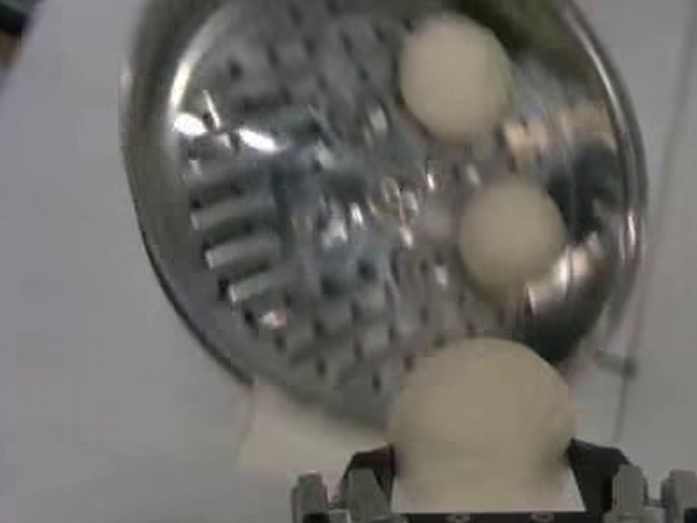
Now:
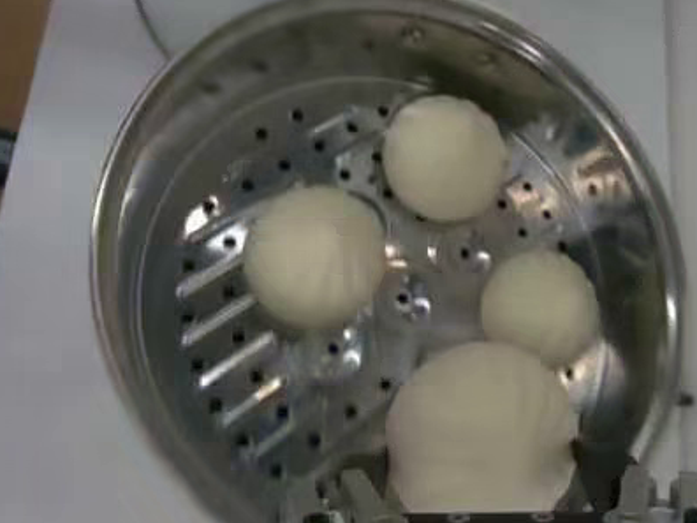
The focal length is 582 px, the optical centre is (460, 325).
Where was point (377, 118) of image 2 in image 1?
[400, 25]
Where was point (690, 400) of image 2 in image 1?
[633, 370]
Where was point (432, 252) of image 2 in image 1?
[428, 164]
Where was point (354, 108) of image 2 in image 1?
[381, 9]
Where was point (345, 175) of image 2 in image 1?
[364, 75]
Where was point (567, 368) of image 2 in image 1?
[524, 293]
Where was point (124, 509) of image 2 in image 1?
[95, 342]
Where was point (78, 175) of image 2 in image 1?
[110, 24]
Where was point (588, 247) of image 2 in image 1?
[567, 193]
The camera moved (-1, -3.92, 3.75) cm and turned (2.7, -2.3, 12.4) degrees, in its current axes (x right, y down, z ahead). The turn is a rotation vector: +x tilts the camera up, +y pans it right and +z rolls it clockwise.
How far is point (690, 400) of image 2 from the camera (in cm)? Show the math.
Same point in image 1: (633, 370)
Lens distortion: small
Without the rotation = (633, 370) rotated by (-2.7, 2.3, -12.4) degrees = (668, 357)
Parallax in y = 357 − 400 = -43 px
Pixels from centre = 357 − 325 = 32 px
Depth = (focal length × move down − pixels from centre × move ahead) / parallax = (582 × (-3.92) − 32 × 3.75) / (-43) = (-2281.44 − 120) / (-43) = -2401.44 / (-43) = 55.8 cm
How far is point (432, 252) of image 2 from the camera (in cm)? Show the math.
Same point in image 1: (428, 164)
Lens distortion: small
Without the rotation = (428, 164) rotated by (-2.7, 2.3, -12.4) degrees = (421, 201)
Parallax in y = 201 − 252 = -51 px
Pixels from centre = 201 − 325 = -124 px
Depth = (focal length × move down − pixels from centre × move ahead) / parallax = (582 × (-3.92) − (-124) × 3.75) / (-51) = (-2281.44 − (-465)) / (-51) = -1816.44 / (-51) = 35.6 cm
